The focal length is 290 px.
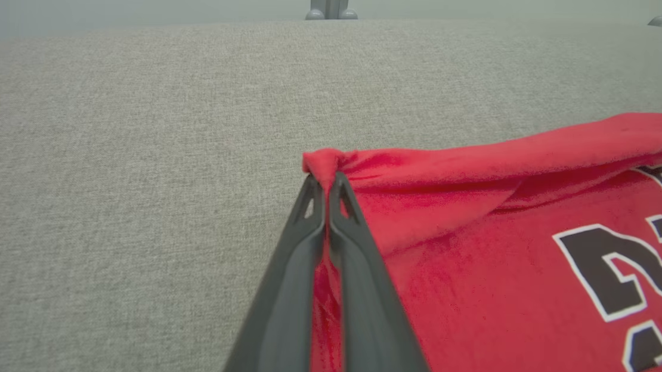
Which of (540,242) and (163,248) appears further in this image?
(540,242)

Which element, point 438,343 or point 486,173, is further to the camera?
point 486,173

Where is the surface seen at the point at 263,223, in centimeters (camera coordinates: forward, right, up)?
(14.5, -3.4, -1.9)

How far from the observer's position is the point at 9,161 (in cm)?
15.0

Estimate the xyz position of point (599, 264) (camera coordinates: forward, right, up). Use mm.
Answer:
(154, 137, -40)

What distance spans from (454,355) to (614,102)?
0.254 metres

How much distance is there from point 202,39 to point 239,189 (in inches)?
6.61

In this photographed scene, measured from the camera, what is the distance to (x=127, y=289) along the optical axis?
0.122m

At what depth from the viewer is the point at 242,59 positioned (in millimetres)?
222

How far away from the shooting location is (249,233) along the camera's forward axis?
0.141 metres

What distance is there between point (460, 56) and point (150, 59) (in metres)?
0.260

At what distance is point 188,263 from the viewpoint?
0.430 feet

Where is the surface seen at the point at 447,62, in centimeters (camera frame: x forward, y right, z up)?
(24.6, 9.9, 10.5)

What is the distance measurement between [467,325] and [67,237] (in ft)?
0.618

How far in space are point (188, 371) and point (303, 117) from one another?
0.473ft

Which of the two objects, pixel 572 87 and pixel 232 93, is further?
pixel 572 87

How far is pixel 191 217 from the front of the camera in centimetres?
14.3

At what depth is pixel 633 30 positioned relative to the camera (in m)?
0.359

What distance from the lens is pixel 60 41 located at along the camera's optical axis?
0.229 metres

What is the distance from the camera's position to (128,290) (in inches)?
4.82

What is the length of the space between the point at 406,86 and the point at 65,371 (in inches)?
9.63

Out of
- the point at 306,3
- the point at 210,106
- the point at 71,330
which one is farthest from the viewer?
the point at 306,3

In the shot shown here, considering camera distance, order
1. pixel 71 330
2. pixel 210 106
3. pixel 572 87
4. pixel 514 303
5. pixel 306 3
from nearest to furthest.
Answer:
pixel 71 330, pixel 514 303, pixel 210 106, pixel 572 87, pixel 306 3
